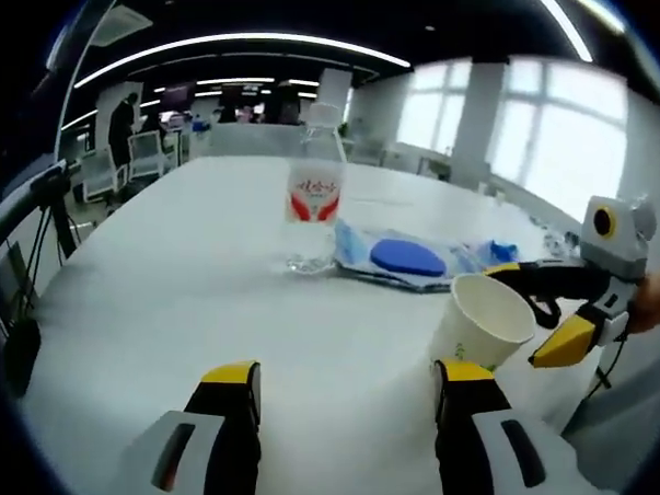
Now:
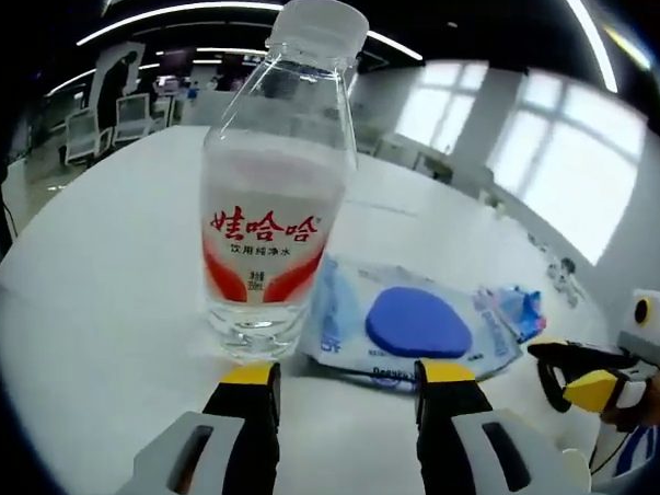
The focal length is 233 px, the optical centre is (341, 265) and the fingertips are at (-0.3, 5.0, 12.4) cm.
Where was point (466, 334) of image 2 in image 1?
[442, 264]
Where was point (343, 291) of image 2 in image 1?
[354, 239]
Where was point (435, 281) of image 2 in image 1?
[419, 238]
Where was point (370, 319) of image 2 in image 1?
[372, 252]
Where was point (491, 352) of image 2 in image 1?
[462, 273]
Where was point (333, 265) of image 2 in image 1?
[347, 228]
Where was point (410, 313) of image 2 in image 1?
[400, 251]
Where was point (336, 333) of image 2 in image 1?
[352, 258]
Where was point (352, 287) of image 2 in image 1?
[360, 238]
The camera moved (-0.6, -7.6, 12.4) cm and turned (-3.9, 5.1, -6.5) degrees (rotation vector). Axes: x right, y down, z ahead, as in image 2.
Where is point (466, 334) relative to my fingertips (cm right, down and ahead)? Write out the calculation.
In image 1: (442, 264)
Lens distortion: too large to triangulate
Estimated depth: about 19.8 cm
Right of the camera: about 12.3 cm
Down from the camera: about 6.7 cm
From the fingertips = (right, down, depth) - fingertips = (12.3, 6.7, 19.8) - (-0.3, 5.0, 12.4) = (12.6, 1.7, 7.4) cm
Between the fingers? no
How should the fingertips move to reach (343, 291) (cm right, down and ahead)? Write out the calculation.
In image 1: (354, 239)
Lens distortion: small
Without the rotation = (354, 239) rotated by (3.9, -5.1, 6.5) degrees = (337, 223)
Disparity in y = 223 - 291 = -68 px
Pixels from centre = 223 - 265 = -42 px
Depth = (focal length * move down - pixels from centre * move ahead) / disparity = (233 * (-7.6) - (-42) * 12.4) / (-68) = (-1770.8 - (-520.8)) / (-68) = -1250 / (-68) = 18.4 cm
Right of the camera = (x - centre x) * depth / focal length = (343 - 341) * 18.4 / 233 = 0.2 cm
Down from the camera = (y - centre y) * depth / focal length = (291 - 265) * 18.4 / 233 = 2.1 cm
From the fingertips = (right, down, depth) - fingertips = (0.2, 2.1, 18.4) - (-0.3, 5.0, 12.4) = (0.5, -2.9, 6.0) cm
Between the fingers? no
